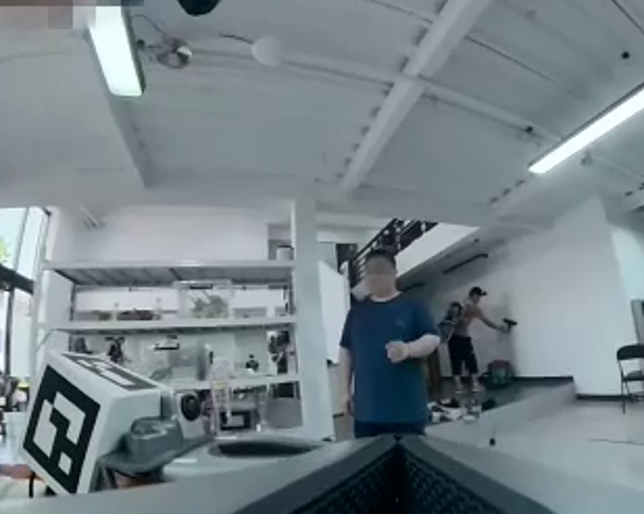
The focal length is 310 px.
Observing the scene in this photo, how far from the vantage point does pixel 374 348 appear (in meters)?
1.79

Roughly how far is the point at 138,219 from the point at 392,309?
25.039 ft

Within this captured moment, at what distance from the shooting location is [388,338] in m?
1.77

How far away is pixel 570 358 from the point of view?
11.625 ft

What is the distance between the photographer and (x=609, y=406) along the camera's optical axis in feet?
8.60

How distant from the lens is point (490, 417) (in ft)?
9.41

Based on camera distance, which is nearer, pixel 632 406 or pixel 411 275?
pixel 632 406

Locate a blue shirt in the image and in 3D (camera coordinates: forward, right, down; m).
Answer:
(376,354), at (1.777, 0.303, 0.574)

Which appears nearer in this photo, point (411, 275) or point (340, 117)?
point (340, 117)

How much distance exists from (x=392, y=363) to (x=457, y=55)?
2049 mm

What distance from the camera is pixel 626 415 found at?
7.165 feet

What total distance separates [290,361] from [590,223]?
14.192ft

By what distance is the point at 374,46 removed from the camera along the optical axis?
6.052 ft

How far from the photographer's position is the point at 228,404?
7.309 feet

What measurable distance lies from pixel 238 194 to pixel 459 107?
7.222ft

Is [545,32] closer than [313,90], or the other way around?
[545,32]

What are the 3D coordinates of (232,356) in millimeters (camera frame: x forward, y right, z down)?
(2457, -723, 768)

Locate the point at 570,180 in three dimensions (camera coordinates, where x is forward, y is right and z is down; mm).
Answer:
(3191, 3079, -1077)
